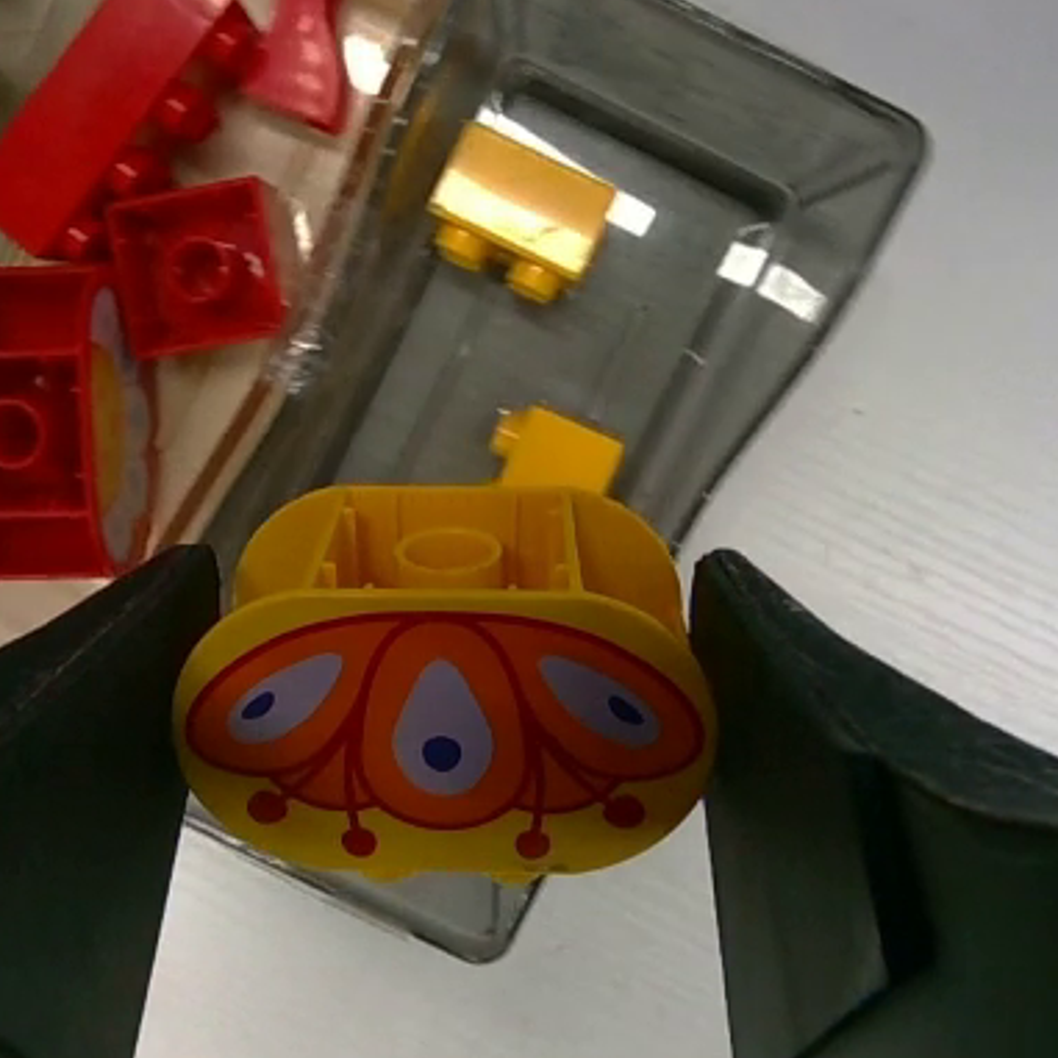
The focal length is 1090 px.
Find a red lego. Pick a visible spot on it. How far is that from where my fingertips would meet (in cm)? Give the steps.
Where the fingertips would meet: pixel (440, 574), depth ≈ 14.9 cm
Red lego: pixel (131, 93), depth ≈ 20.4 cm
Ahead = object depth - fingertip depth = 20.4 - 14.9 = 5.5 cm
Right of the fingertips ≈ -6.0 cm
Down from the fingertips ≈ -8.4 cm
Total distance = √(ahead² + right² + down²) = √(5.5² + (-6.0)² + (-8.4)²) = 11.7 cm
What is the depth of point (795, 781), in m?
0.09
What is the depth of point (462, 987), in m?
0.26
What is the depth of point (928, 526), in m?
0.24
